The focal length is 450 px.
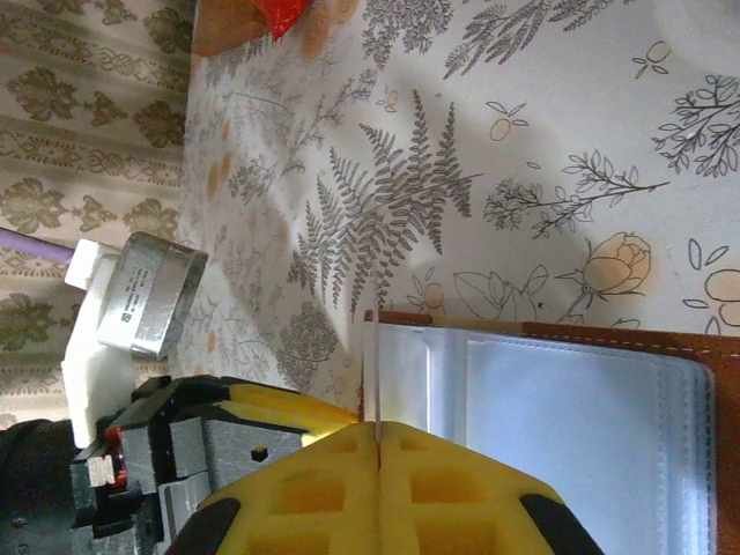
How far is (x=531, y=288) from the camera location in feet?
0.475

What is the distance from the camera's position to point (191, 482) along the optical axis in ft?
0.508

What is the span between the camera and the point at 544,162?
0.145 metres

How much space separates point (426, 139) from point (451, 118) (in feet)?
0.051

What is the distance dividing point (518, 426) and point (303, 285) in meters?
0.167

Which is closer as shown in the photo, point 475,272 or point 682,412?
point 682,412

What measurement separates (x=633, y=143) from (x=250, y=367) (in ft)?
0.940

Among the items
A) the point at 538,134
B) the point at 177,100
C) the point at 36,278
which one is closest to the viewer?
the point at 538,134

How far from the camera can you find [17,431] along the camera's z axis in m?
0.172

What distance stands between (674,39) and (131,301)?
0.181m

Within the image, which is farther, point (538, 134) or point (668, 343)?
point (538, 134)

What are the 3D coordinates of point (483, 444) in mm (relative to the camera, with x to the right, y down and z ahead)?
(36, 55, 148)

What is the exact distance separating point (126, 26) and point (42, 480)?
667mm

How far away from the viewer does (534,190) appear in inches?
5.77

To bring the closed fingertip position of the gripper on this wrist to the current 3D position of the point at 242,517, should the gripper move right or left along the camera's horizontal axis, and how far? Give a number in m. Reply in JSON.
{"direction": "left", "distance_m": 0.019}

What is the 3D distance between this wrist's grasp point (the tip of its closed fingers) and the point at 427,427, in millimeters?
78

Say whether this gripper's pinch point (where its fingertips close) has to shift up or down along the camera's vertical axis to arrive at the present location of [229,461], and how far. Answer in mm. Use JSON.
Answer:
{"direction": "down", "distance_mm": 29}

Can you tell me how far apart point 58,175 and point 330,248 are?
505 millimetres

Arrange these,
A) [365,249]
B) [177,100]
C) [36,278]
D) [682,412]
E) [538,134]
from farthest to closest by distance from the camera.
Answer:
[177,100]
[36,278]
[365,249]
[538,134]
[682,412]

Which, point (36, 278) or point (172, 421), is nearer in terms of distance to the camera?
point (172, 421)

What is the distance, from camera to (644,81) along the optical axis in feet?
0.397

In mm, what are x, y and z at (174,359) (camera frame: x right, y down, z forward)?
(-236, 97, 531)

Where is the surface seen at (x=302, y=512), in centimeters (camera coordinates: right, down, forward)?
(-1.2, 3.9, 7.4)

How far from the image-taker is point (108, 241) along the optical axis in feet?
1.953

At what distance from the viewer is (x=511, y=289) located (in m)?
0.151

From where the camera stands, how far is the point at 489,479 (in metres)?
0.068

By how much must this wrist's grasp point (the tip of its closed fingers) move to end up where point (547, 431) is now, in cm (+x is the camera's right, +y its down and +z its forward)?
(4.9, 0.9, 3.7)
